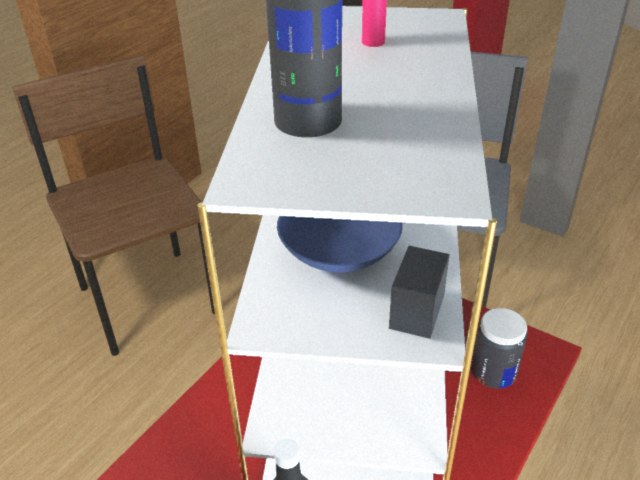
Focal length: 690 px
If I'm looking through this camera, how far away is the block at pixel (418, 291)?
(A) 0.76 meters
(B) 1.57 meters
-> A
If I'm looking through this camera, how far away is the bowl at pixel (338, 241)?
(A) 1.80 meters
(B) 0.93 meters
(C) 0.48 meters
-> B
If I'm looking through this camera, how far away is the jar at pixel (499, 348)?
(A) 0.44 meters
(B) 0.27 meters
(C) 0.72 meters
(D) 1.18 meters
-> D
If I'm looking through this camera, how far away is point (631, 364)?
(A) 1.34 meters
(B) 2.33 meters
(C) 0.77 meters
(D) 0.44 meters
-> B
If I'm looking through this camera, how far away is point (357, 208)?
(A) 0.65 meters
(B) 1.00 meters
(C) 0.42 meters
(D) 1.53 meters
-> A
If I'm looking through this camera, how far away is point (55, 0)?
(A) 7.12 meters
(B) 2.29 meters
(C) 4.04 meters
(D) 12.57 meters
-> B
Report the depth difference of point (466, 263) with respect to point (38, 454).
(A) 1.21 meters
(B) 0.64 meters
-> B
